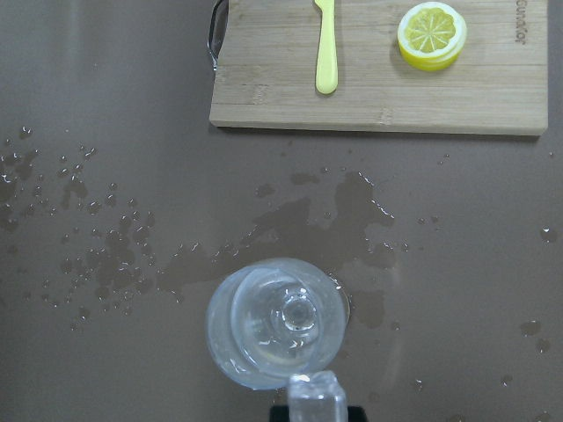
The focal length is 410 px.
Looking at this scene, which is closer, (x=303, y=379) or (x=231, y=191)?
(x=303, y=379)

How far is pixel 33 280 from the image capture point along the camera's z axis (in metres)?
0.47

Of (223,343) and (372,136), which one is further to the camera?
(372,136)

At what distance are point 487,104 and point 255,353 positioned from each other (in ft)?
1.04

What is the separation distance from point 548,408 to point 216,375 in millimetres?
296

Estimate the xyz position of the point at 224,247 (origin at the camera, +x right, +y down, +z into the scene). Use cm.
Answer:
(-6.1, 4.0, 42.7)

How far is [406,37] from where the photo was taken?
0.39 meters

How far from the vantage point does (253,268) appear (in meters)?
0.22

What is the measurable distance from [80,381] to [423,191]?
409mm

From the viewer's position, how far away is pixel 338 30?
1.400 ft

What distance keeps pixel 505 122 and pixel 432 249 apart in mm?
134

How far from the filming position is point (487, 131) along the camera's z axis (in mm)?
382

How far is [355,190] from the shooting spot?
40.9 centimetres

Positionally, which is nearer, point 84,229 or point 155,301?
point 155,301

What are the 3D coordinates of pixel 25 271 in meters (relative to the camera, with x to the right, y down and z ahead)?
(-0.301, 0.072, 0.474)

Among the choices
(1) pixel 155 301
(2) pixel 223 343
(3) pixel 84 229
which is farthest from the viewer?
(3) pixel 84 229

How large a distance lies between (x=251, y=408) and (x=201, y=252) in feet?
0.53

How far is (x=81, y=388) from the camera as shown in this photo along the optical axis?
43.2 cm

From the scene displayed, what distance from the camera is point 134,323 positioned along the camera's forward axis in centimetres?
43.3

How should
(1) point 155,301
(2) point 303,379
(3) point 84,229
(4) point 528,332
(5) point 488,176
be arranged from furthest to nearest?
(3) point 84,229
(1) point 155,301
(5) point 488,176
(4) point 528,332
(2) point 303,379

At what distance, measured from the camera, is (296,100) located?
0.42 m

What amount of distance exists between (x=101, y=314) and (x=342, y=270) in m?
0.27

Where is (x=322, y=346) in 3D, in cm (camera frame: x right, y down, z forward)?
(2.2, 7.8, 23.0)
